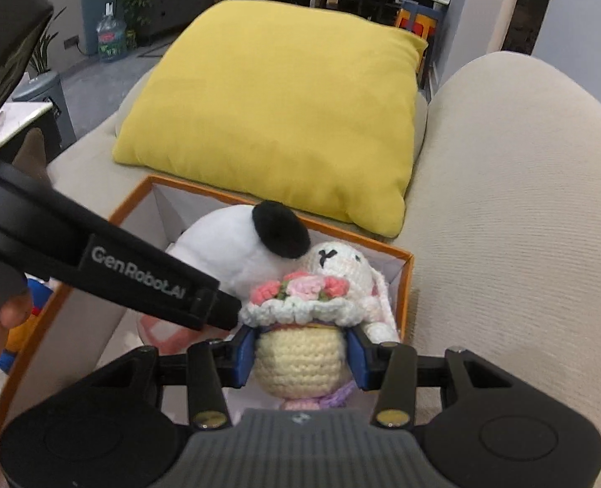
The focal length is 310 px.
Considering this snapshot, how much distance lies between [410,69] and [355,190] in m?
0.225

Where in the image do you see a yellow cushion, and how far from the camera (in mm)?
[275,112], 372 mm

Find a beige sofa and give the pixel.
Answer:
(516, 224)

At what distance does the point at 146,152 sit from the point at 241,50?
0.206 m

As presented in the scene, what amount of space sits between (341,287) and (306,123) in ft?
0.984

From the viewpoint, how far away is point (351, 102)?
0.374m

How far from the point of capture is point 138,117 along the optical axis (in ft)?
1.341

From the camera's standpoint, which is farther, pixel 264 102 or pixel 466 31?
pixel 466 31

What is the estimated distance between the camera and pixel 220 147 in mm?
370

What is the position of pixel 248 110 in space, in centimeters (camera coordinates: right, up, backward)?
(-6.8, 17.3, -37.4)

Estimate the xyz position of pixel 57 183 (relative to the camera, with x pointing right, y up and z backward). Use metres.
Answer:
(-0.437, 0.115, -0.429)

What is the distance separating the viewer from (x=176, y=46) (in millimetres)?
429

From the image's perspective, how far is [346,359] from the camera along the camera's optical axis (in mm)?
113

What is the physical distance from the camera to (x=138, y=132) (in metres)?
0.403

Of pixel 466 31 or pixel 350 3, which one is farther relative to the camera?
pixel 350 3

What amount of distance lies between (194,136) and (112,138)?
0.953ft

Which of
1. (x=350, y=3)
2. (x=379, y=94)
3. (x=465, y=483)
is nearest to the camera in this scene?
(x=465, y=483)

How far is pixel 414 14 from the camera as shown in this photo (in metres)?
1.807

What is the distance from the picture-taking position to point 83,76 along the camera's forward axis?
7.585 ft
